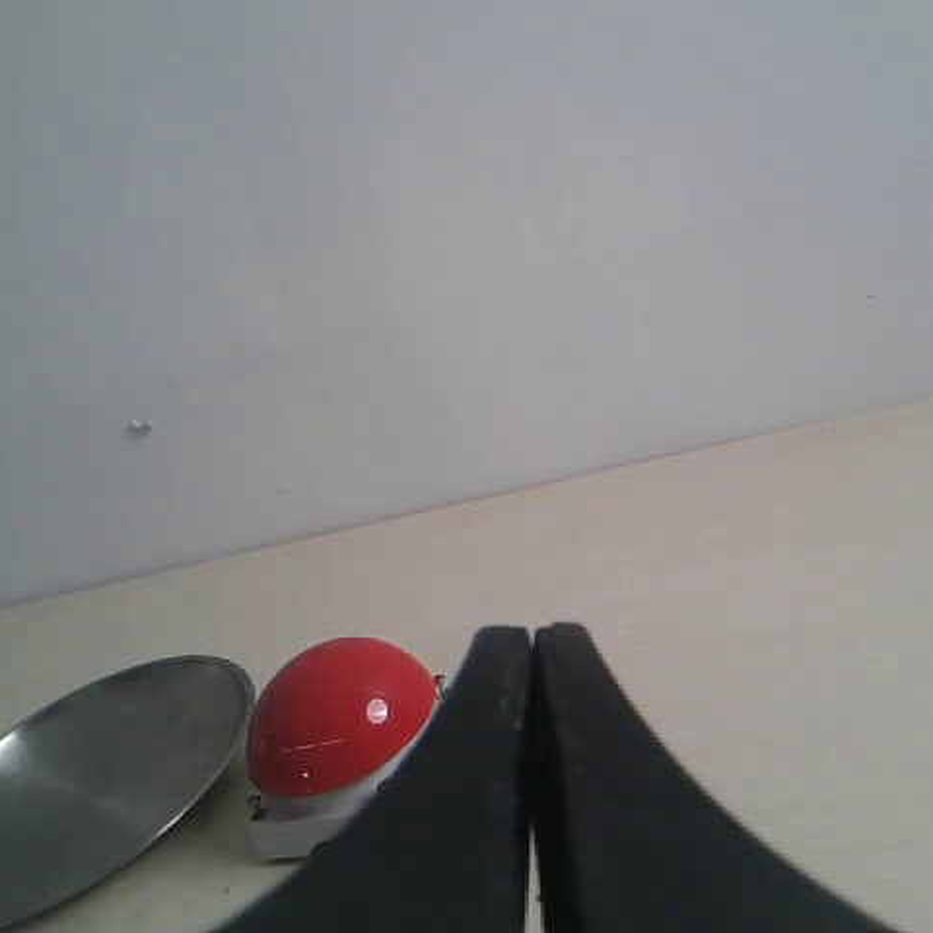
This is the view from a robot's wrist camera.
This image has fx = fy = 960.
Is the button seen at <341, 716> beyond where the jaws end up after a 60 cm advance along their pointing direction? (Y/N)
N.
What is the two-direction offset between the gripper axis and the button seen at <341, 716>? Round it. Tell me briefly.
Go 8 cm left and 20 cm down.
